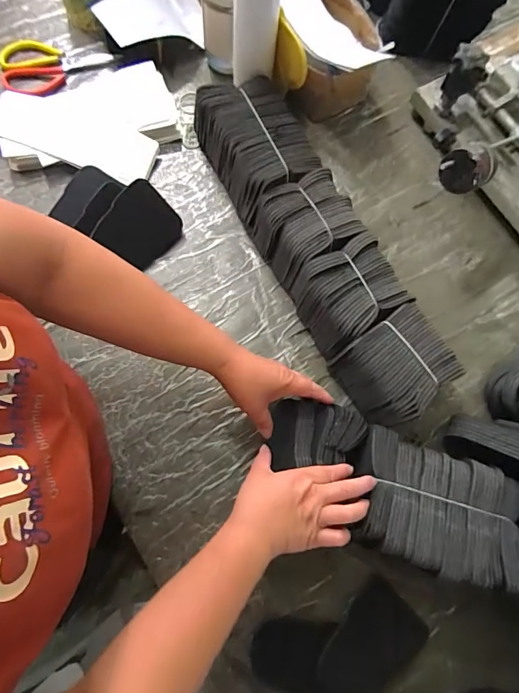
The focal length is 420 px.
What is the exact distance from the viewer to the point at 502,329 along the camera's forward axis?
0.640 m

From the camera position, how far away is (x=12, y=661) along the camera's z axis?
0.249m

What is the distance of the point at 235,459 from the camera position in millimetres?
565

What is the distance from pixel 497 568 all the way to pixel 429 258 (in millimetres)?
437

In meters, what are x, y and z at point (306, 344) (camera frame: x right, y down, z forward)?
(0.070, -0.003, 0.621)

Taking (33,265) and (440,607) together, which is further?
(440,607)

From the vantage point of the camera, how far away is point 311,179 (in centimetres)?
60.1

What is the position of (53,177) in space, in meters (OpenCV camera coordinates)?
(-0.318, -0.261, 0.650)

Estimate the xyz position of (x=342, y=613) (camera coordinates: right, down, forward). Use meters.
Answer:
(0.103, 0.330, 0.521)

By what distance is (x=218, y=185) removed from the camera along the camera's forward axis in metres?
0.675

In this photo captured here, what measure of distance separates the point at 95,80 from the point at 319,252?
468mm

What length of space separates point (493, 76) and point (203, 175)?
0.462m

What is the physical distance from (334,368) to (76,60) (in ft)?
2.133

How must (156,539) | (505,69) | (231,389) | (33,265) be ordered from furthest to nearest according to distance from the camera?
(505,69) > (156,539) > (231,389) > (33,265)

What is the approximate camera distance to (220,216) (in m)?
0.660

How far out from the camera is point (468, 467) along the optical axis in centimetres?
51.3

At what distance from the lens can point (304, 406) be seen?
1.763 ft

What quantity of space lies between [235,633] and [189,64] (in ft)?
2.844

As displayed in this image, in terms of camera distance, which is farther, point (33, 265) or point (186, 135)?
point (186, 135)

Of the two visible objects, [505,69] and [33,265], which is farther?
[505,69]

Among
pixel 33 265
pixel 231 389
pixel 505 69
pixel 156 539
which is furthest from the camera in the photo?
pixel 505 69

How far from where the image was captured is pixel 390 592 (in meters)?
0.528

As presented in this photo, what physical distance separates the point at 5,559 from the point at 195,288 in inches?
17.12
